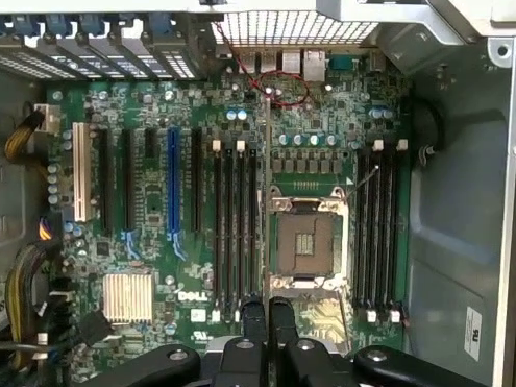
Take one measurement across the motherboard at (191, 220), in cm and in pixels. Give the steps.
Actual size ≈ 31.0 cm
Opposite edges: (62, 233), (408, 199)
Size in pixels = √((408 − 62)² + (233 − 199)²) = 348 px
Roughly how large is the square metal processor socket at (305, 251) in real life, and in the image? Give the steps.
Actual size ≈ 5.4 cm
Opposite edges: (305, 215), (305, 275)
Size in pixels = 275 − 215 = 60 px
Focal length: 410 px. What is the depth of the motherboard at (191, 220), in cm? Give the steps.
Depth = focal length × actual size / size in pixels = 410 × 31.0 / 348 = 36.5 cm
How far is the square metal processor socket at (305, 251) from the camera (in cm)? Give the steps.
Depth = focal length × actual size / size in pixels = 410 × 5.4 / 60 = 36.9 cm
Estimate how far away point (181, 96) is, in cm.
36.2
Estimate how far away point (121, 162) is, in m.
0.367
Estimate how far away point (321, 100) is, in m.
0.357
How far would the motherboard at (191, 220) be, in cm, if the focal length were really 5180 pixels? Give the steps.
Depth = focal length × actual size / size in pixels = 5180 × 31.0 / 348 = 461.4 cm
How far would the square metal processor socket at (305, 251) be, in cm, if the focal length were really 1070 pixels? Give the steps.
Depth = focal length × actual size / size in pixels = 1070 × 5.4 / 60 = 96.3 cm
